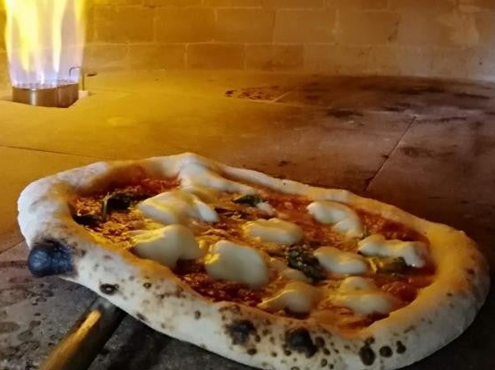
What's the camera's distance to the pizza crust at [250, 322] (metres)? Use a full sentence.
From where the picture was taken, the pizza crust at [250, 322] is about 0.561 metres away.
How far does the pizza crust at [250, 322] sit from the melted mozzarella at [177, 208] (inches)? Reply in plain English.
Straight-line distance, the melted mozzarella at [177, 208] to the pizza crust at [250, 322]: 5.5 inches.
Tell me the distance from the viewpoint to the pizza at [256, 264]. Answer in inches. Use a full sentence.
Looking through the camera, the pizza at [256, 264] is about 24.5 inches away.
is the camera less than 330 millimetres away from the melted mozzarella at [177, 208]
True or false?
false
